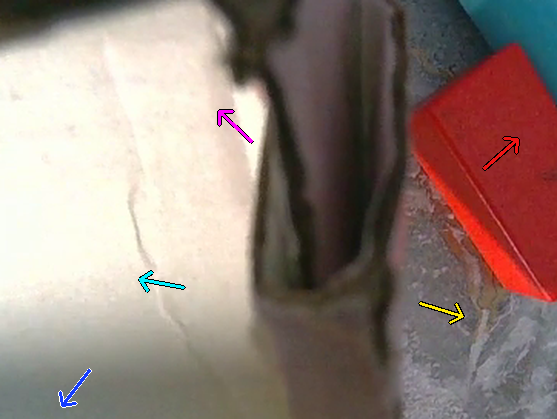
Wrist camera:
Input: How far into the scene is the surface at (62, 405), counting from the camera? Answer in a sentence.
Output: In camera coordinates, the surface at (62, 405) has a depth of 15.9 centimeters.
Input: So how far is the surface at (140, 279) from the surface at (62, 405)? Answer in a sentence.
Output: The distance separating the surface at (140, 279) and the surface at (62, 405) is roughly 3.8 centimeters.
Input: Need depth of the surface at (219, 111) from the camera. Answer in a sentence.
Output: The distance between the lens and the surface at (219, 111) is 15.2 centimeters.
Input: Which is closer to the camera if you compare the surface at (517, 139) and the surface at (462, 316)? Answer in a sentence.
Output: Between the surface at (517, 139) and the surface at (462, 316), the lens is nearest to the surface at (517, 139).
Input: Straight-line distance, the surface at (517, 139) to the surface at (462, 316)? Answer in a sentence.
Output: The vector from the surface at (517, 139) to the surface at (462, 316) has a length of 5.7 centimeters.
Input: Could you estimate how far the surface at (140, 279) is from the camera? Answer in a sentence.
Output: Along the camera's viewing axis, the surface at (140, 279) is 15.8 centimeters out.
